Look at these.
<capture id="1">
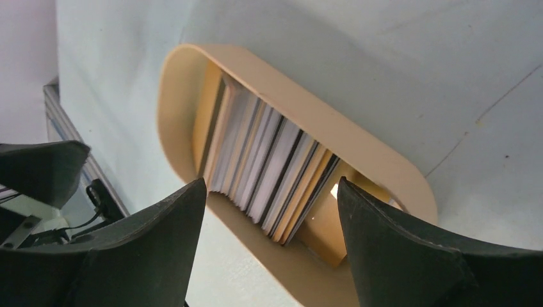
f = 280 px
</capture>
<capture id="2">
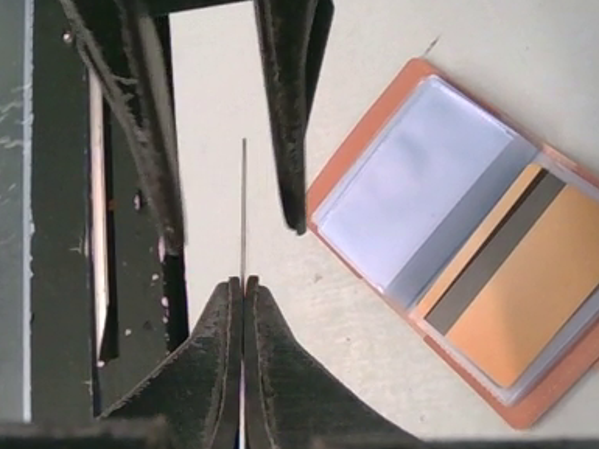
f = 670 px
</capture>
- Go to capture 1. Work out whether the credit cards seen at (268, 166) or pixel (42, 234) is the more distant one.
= pixel (42, 234)
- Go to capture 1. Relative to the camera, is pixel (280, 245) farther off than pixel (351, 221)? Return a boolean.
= true
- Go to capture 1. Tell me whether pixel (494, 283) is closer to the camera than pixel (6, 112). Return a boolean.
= true
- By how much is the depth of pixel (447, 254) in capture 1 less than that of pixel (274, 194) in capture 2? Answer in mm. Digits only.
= 323
